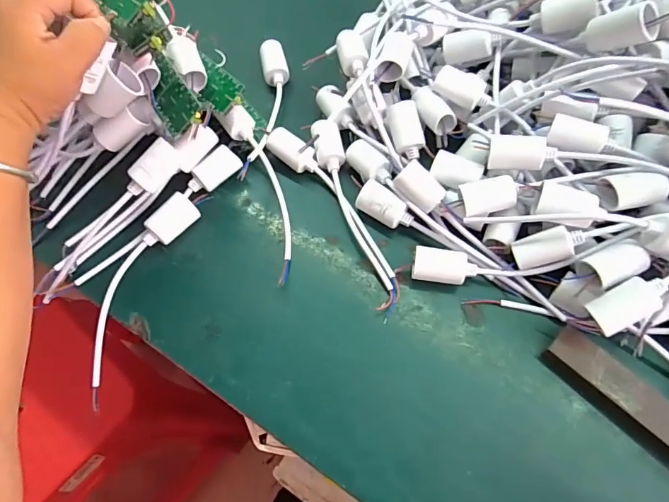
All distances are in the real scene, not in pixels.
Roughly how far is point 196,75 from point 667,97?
419 millimetres

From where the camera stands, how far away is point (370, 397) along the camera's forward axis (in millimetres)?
358

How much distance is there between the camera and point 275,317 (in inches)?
15.45

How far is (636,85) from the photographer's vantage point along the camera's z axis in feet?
1.20

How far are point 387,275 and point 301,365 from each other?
0.11 metres

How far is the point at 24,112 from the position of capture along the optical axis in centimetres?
29.2

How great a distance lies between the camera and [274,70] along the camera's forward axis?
492 millimetres

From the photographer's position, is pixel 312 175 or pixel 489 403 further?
pixel 312 175

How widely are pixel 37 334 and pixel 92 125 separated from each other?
328 millimetres

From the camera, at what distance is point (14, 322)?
270 millimetres

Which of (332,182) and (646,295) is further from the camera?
(332,182)

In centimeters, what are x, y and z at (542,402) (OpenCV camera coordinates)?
(16.2, 11.9, 34.8)

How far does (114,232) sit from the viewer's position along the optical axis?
16.69 inches

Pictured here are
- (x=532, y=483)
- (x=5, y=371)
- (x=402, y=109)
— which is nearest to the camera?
(x=5, y=371)

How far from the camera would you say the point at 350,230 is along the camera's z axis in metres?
0.42

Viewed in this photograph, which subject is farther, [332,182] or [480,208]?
[332,182]

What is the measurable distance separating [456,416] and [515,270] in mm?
131

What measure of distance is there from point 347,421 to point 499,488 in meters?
0.12

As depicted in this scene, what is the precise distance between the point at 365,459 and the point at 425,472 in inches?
1.76

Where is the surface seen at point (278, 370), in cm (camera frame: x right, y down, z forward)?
(-4.6, 10.0, 37.1)

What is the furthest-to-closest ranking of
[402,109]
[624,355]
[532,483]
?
1. [402,109]
2. [624,355]
3. [532,483]

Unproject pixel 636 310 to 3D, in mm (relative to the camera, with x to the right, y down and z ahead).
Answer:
(223, 44, 329)

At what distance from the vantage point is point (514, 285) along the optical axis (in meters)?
0.39
